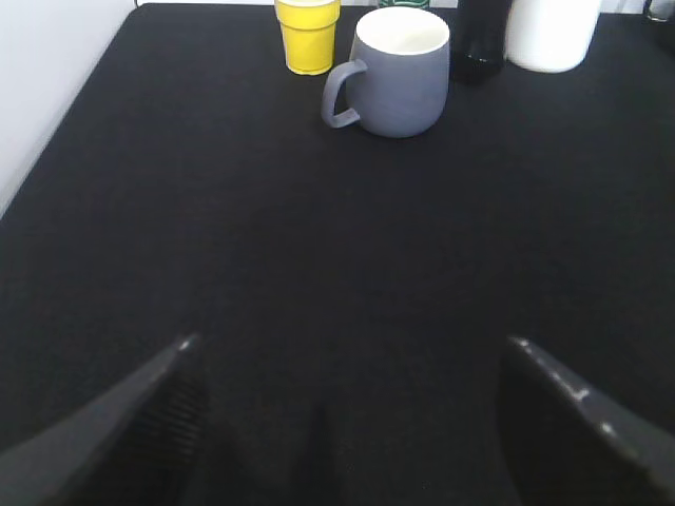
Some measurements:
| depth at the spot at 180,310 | 33 centimetres |
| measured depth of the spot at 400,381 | 30 centimetres |
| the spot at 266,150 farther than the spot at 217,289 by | 10 centimetres |
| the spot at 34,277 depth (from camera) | 35 centimetres |
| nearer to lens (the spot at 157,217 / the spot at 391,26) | the spot at 157,217 |
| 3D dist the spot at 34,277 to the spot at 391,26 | 34 centimetres |
